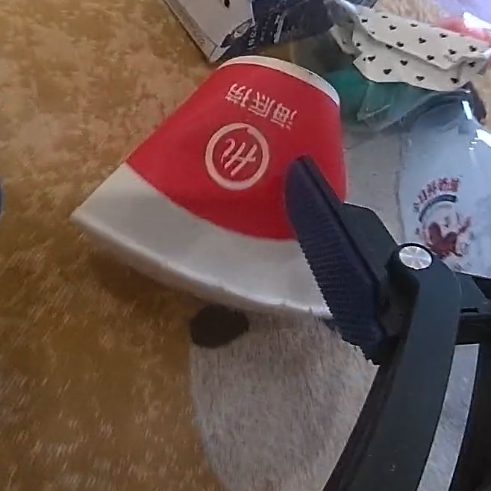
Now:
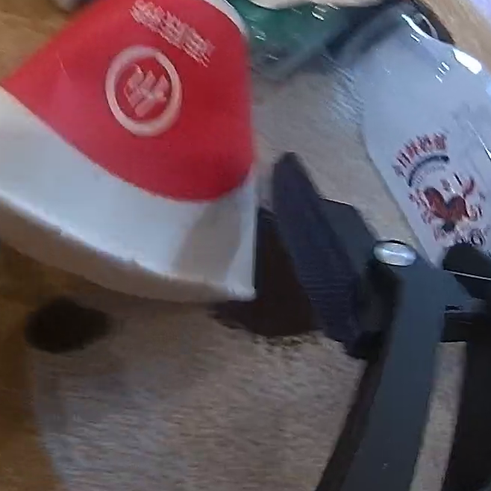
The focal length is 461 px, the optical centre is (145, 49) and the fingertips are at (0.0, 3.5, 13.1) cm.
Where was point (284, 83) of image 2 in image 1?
[369, 138]
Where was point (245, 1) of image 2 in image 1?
[357, 73]
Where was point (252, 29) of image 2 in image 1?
[351, 98]
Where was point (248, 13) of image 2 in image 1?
[352, 85]
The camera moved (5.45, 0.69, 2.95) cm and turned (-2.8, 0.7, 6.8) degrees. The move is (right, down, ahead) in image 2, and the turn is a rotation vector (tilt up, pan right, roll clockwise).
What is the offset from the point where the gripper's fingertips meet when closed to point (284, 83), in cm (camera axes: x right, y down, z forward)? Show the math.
Match in image 1: (369, 138)
Lens distortion: too large to triangulate
Depth by eye ≈ 18.0 cm
Right of the camera ≈ 5.6 cm
Down from the camera ≈ 1.3 cm
Offset = (right, down, depth) − fingertips = (5.6, 1.3, 18.0) − (0.0, 3.5, 13.1) = (5.6, -2.2, 4.9) cm
Would closing now pinch that exact spot? no
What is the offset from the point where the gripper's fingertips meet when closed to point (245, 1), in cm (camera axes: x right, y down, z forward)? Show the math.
Match in image 1: (357, 73)
Lens distortion: too large to triangulate
Depth by eye ≈ 15.3 cm
Right of the camera = (x − centre x) × depth ÷ focal length = (245 − 145) × 15.3 ÷ 461 = 3.3 cm
Down from the camera = (y − centre y) × depth ÷ focal length = (1 − 49) × 15.3 ÷ 461 = -1.6 cm
Offset = (right, down, depth) − fingertips = (3.3, -1.6, 15.3) − (0.0, 3.5, 13.1) = (3.3, -5.1, 2.2) cm
Would closing now pinch that exact spot? no
